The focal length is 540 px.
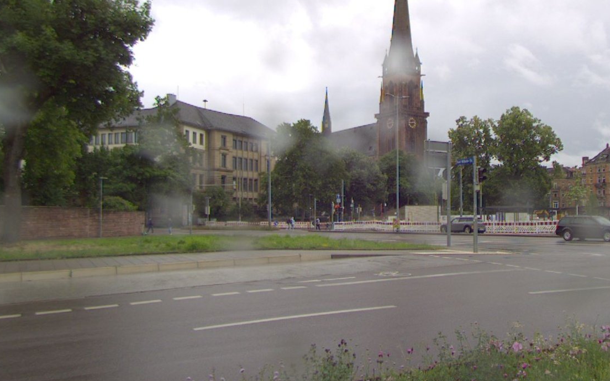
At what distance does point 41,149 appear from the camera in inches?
1489

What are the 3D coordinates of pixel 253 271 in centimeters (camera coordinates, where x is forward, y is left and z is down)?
(1301, 120, 186)

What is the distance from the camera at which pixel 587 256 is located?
1557 centimetres

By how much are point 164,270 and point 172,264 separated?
245 mm

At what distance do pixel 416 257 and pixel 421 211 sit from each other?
157ft

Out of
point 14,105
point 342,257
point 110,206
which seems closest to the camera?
point 342,257

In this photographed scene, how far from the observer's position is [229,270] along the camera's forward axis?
1513 centimetres

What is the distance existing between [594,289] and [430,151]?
730 inches

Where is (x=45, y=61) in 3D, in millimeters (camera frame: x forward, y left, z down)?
(18081, 8159, -3918)

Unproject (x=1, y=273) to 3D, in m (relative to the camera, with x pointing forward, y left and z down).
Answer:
(4.74, 2.50, 0.66)

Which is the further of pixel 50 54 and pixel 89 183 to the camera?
pixel 89 183

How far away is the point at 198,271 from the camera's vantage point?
14.9 meters

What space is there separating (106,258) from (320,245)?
7.16 metres

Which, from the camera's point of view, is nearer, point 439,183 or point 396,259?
point 396,259

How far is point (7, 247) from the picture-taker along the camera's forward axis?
4786mm

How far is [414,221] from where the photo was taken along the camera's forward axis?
55.7 meters

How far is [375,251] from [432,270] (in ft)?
15.6

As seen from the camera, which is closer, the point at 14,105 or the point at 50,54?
the point at 50,54

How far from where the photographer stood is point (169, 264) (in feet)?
47.3

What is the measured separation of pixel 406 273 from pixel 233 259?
5354mm

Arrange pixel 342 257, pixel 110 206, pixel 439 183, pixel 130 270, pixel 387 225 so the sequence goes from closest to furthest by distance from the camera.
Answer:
pixel 130 270 → pixel 342 257 → pixel 439 183 → pixel 110 206 → pixel 387 225

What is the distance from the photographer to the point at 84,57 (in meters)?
17.9

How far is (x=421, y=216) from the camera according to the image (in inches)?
2430
